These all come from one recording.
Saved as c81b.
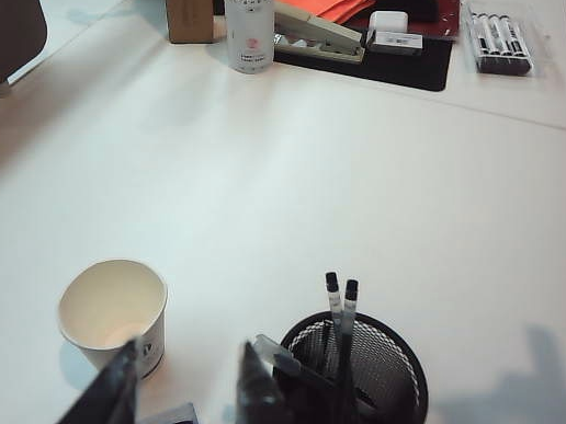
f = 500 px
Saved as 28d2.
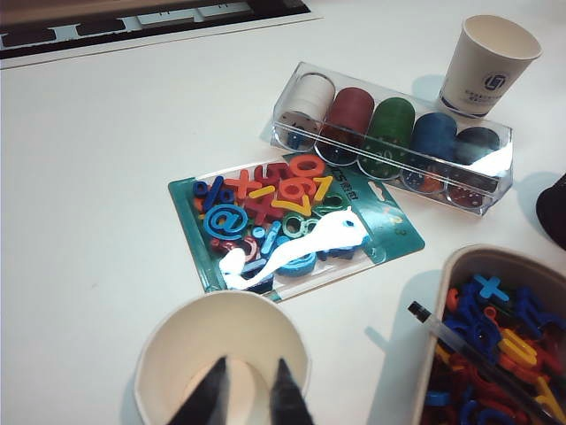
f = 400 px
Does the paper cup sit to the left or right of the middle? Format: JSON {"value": "right"}
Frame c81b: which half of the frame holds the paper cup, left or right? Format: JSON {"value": "left"}
